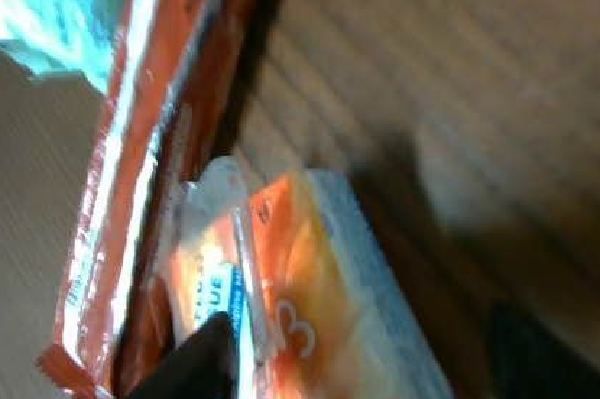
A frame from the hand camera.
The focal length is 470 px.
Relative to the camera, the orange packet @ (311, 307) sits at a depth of 10 cm.
